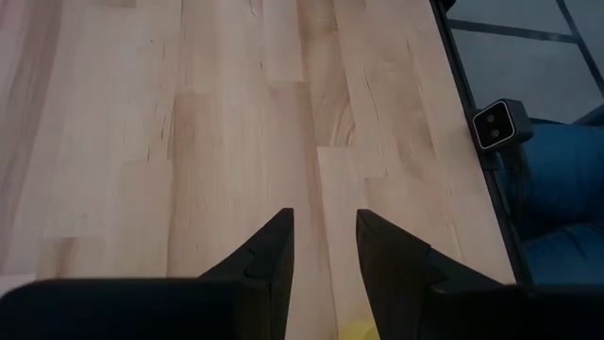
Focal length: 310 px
How much is the distance from the surface at (347, 105) to the surface at (65, 130)? Roughly is fine. Approx. 27 cm
How much is the distance from the surface at (449, 206) to the surface at (582, 33)? Roughly is fine. Approx. 238 cm
How much is the distance from the surface at (577, 147) to the surface at (321, 36)? Roughly is fine. Approx. 63 cm
I want to know how far the surface at (65, 130) is from the camera. Roughly is fine. Approx. 27 cm
How far from the camera would you say the surface at (347, 105) is? Roughly is fine. Approx. 34 cm
Tell me the distance between the camera and the surface at (582, 33). Roughly is fine. Approx. 188 cm
